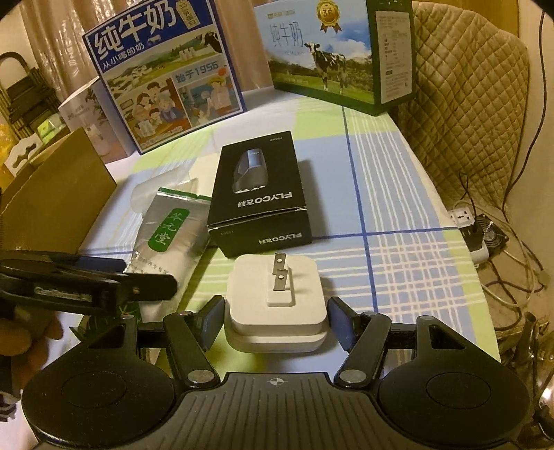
Query: Taking the white plug adapter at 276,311 as the reference, is the black product box at 258,211 farther or closer from the camera's point of view?
Result: Farther
Query: Does the width of the white plug adapter exceed 12cm? Answer yes or no.
Result: No
Query: In the image, is the black product box at 258,211 down or up with respect to the white plug adapter?
Result: Up
